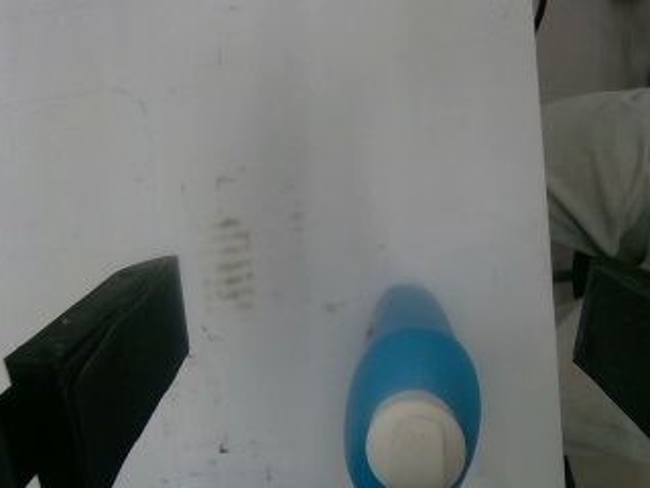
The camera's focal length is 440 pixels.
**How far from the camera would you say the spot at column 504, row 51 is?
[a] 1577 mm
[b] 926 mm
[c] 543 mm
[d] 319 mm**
d

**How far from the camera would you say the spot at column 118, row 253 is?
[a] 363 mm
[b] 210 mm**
a

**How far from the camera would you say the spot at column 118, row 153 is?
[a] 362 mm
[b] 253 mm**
a

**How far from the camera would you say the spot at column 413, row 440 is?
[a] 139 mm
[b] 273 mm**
a

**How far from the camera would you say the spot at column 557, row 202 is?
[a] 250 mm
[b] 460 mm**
b

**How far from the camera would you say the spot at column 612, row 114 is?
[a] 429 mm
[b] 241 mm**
a

